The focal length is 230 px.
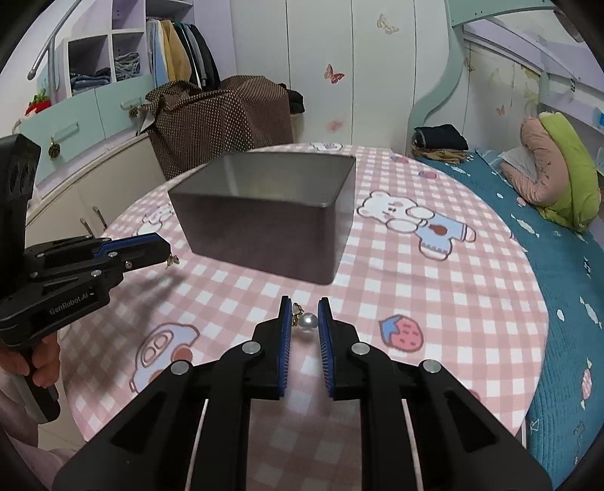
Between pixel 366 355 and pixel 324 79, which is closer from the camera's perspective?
pixel 366 355

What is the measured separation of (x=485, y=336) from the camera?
118 mm

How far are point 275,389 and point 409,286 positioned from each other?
0.446 feet

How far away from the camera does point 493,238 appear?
0.634 feet

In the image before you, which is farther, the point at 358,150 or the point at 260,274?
the point at 358,150

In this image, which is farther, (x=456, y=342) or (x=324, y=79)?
(x=324, y=79)

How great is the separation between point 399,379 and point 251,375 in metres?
0.049

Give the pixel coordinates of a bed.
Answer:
[566,246]

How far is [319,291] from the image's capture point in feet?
0.555

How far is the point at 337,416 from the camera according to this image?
0.326ft

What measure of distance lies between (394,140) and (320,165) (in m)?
1.468

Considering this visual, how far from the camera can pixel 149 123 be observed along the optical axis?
0.745 meters

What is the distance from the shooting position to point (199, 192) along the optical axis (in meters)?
0.160

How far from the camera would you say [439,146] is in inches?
42.24

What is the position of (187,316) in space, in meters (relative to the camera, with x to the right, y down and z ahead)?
(-0.087, 0.054, 0.156)

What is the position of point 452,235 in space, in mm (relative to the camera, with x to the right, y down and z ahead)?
(155, -11, 204)

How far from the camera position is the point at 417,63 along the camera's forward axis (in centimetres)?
97.2

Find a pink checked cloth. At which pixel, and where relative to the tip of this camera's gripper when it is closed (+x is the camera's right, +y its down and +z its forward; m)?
(434,302), offset (0.097, 0.006, 0.019)

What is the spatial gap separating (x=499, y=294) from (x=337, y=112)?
147.5 centimetres

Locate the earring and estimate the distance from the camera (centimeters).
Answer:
(173, 260), 16.4 centimeters
